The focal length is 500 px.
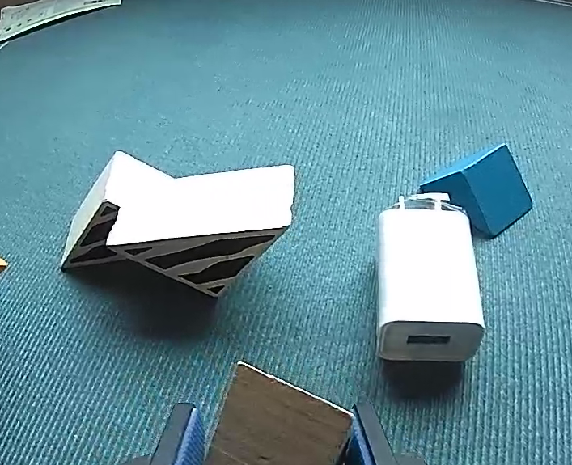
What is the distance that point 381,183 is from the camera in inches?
7.77

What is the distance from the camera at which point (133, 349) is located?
0.488 ft

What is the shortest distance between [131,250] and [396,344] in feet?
0.27

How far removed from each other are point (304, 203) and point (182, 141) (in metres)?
0.08

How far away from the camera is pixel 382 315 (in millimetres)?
129

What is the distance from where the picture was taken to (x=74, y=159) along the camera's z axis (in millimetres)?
233

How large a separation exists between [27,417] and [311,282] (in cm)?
10.2

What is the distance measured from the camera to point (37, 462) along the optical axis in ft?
0.40

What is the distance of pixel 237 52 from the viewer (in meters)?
0.30

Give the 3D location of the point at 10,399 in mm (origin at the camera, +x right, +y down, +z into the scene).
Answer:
(-90, 52, 137)

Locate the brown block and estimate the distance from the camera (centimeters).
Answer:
(276, 463), 10.4 centimeters

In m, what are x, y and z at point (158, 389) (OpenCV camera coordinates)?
(-0.037, 0.046, 0.138)

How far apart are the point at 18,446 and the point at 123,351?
0.05 meters

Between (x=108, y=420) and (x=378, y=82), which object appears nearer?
(x=108, y=420)

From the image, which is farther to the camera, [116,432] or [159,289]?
[159,289]

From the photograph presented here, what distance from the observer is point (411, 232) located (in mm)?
145

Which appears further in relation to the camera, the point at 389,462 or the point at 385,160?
the point at 385,160

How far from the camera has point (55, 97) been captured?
293 millimetres
